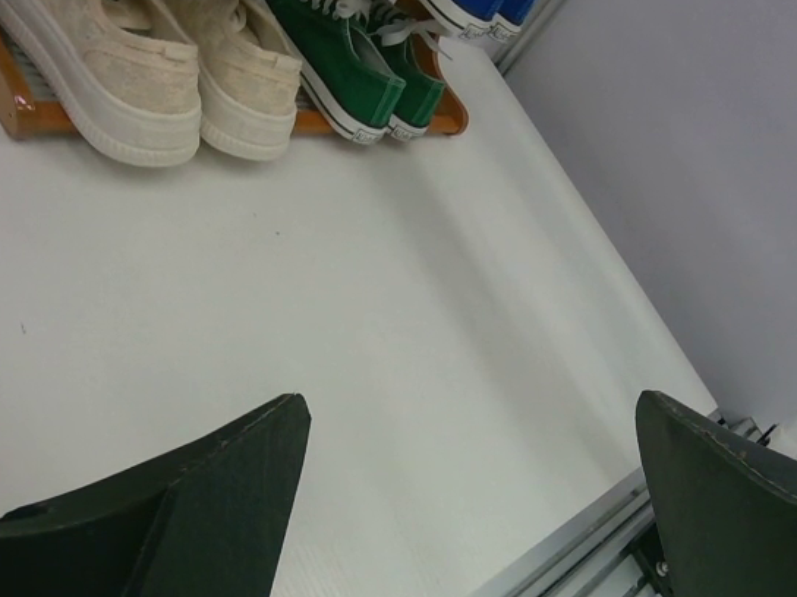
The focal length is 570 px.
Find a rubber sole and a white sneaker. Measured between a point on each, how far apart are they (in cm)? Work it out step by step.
Rubber sole: pixel (134, 135), depth ≈ 38.7 cm
White sneaker: pixel (104, 43), depth ≈ 36.0 cm
Difference in the image plane ≈ 4.9 cm
Depth difference = 38.7 − 36.0 = 2.7 cm
Straight-line distance = √(difference in the image plane² + depth difference²) = √(4.9² + 2.7²) = 5.6 cm
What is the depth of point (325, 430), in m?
0.423
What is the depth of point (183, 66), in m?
0.379
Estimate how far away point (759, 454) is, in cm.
9.7
